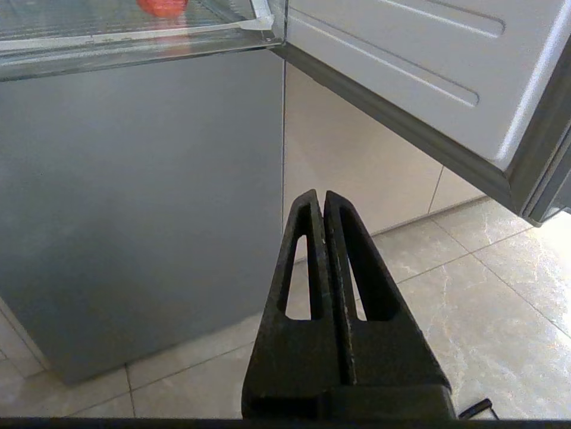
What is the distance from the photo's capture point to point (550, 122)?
0.883 feet

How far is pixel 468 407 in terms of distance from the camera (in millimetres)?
979

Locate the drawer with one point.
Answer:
(85,44)

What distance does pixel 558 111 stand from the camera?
10.33 inches

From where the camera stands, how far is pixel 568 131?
0.866 ft

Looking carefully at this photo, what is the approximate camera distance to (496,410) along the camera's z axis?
1000 millimetres

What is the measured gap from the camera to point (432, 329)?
1.149 m
